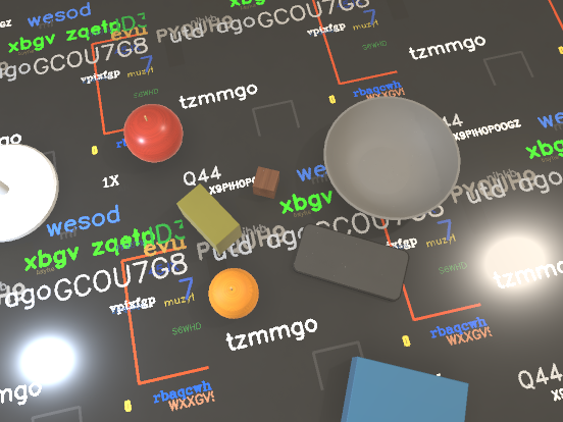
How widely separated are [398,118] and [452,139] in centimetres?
8.0

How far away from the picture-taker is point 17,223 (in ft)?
2.150

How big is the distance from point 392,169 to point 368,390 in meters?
0.300

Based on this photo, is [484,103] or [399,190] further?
[484,103]

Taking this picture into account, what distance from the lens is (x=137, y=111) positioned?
65.0 centimetres

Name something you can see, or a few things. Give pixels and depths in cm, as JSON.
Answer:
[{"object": "block", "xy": [210, 218], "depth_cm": 62.2}, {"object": "phone", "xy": [351, 262], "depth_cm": 65.0}, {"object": "bowl", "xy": [392, 158], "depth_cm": 70.2}]

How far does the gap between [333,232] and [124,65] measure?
411 mm

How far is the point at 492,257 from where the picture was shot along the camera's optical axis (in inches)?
26.09

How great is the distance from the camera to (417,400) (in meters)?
0.562

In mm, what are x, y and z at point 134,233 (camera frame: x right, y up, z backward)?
(-203, -32, -667)

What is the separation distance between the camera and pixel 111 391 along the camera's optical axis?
1.976 feet

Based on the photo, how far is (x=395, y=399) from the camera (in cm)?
56.2

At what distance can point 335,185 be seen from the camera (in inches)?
25.05

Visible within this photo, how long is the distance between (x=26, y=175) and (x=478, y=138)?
2.115ft

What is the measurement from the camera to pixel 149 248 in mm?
661

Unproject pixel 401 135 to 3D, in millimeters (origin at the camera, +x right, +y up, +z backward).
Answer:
(169, 107, -705)
